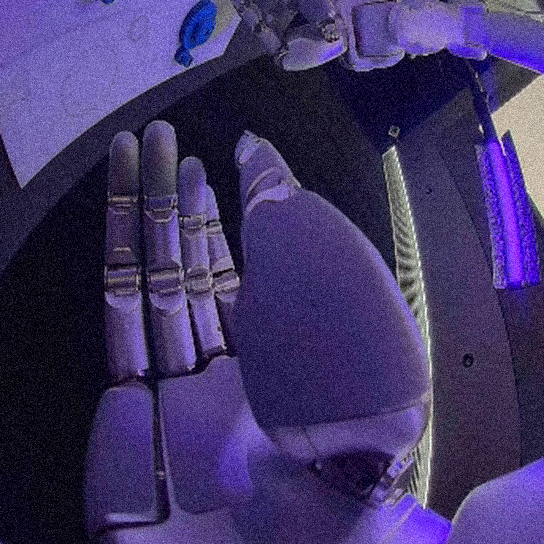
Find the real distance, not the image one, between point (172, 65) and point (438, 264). 2.218 m
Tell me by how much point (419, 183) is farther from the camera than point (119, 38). 1.970 m
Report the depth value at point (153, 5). 0.113 m
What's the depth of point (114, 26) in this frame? 0.098 m
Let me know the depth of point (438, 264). 1.642 m
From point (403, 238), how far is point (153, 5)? 2.513 m
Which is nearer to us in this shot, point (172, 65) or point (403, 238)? point (172, 65)
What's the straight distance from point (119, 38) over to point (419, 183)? 2.809 m
